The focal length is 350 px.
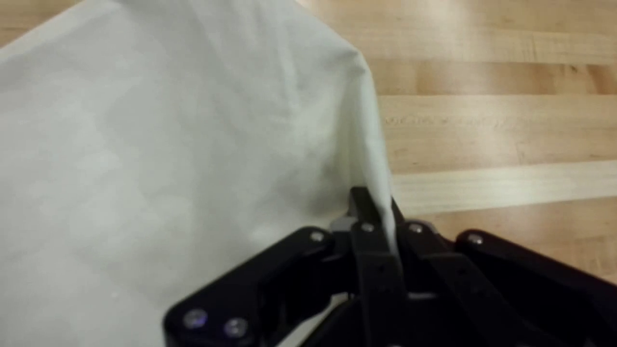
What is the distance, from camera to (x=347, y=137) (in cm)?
19.4

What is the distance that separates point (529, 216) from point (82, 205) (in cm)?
27.1

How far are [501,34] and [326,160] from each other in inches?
7.05

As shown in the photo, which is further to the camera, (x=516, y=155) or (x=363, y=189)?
(x=516, y=155)

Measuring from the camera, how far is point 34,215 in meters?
0.175

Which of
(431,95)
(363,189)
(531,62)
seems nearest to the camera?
(363,189)

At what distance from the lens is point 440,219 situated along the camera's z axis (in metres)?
0.222

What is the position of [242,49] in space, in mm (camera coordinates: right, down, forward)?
(-38, -71, 202)

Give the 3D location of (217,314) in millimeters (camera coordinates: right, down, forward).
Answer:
(-22, 33, 84)

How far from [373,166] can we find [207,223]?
0.097m

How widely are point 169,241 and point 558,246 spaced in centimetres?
24.8

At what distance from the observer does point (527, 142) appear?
0.250m

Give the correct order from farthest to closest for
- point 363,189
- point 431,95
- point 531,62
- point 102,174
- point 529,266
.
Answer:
point 531,62 > point 431,95 > point 102,174 > point 363,189 > point 529,266

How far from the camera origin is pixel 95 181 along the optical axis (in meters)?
0.186

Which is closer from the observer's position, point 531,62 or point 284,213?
point 284,213

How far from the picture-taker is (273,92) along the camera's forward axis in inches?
8.02

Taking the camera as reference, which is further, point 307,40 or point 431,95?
point 431,95

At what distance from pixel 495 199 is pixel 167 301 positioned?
0.689 ft

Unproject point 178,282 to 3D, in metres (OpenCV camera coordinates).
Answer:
(-0.069, 0.058, 0.188)

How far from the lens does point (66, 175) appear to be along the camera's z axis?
0.183m

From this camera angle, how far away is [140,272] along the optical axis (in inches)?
7.26

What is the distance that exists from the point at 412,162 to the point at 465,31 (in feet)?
0.371

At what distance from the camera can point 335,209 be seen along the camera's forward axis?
0.201 meters
